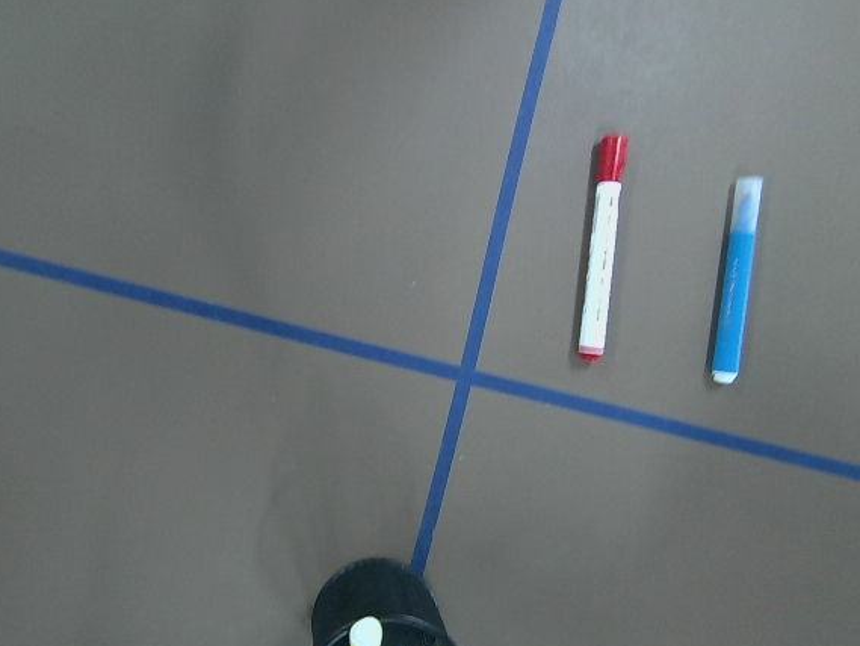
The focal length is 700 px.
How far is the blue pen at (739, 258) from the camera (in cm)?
46.0
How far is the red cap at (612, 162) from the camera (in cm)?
45.1
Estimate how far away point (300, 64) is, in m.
0.446
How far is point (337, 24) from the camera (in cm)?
44.7
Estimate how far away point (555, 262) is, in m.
0.459
